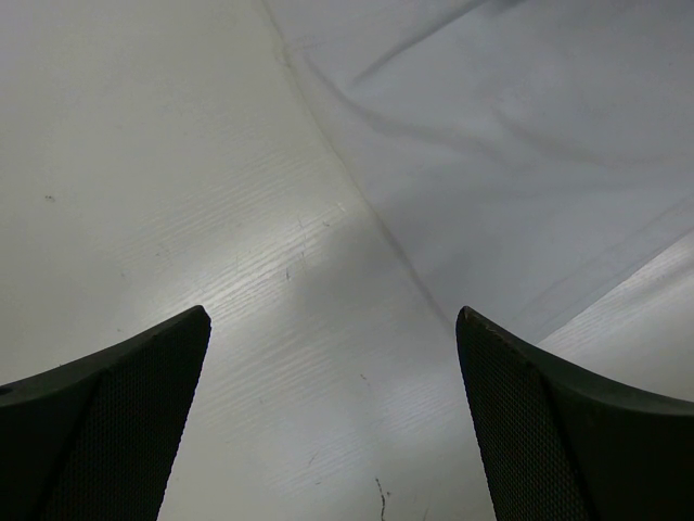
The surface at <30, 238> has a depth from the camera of 0.330 m.
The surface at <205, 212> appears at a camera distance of 0.333 m.
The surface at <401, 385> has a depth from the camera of 0.344 m.
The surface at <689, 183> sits 0.343 m from the camera.
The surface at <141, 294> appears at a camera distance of 0.335 m.
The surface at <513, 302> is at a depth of 0.343 m.
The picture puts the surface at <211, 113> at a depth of 0.330 m.
